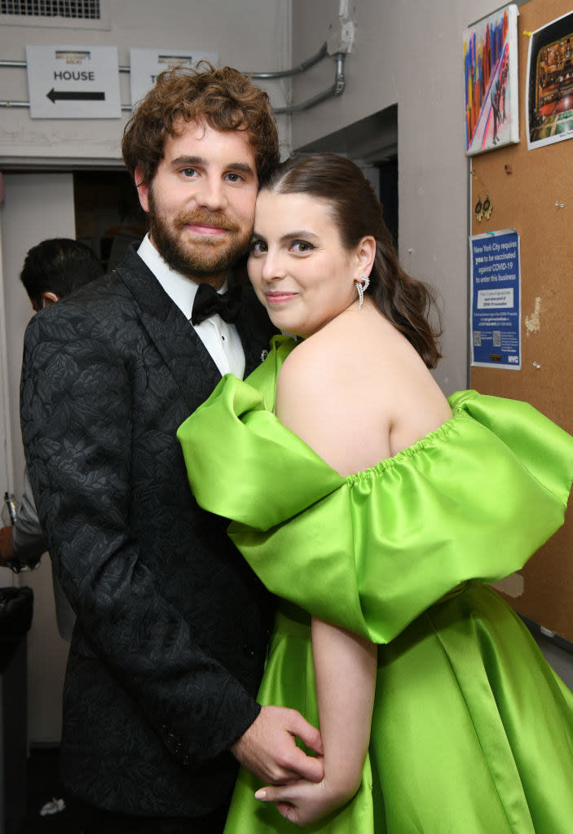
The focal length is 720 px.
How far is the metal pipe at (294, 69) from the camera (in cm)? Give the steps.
Edge pixels: (254, 80), (328, 52)
Actual size ≈ 31.7 cm
Size in pixels = sqrt((328 - 254)^2 + (80 - 52)^2) = 79 px
Depth = focal length * actual size / size in pixels = 720 * 31.7 / 79 = 288.9 cm
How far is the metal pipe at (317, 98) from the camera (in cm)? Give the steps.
Edge pixels: (277, 115), (345, 54)
Actual size ≈ 33.1 cm
Size in pixels = sqrt((345 - 277)^2 + (115 - 54)^2) = 91 px
Depth = focal length * actual size / size in pixels = 720 * 33.1 / 91 = 261.9 cm
